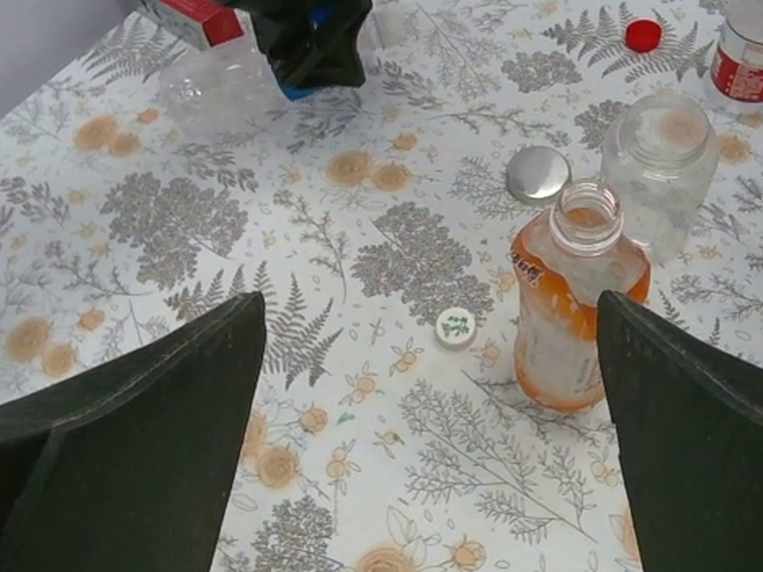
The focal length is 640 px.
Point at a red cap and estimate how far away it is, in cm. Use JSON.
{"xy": [642, 36], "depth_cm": 58.7}
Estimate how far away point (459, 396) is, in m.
0.452
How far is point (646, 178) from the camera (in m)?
0.394
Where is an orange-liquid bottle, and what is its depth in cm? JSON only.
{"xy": [574, 254], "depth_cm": 26.9}
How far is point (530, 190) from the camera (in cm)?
52.5
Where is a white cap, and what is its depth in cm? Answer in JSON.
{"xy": [455, 324], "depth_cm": 46.9}
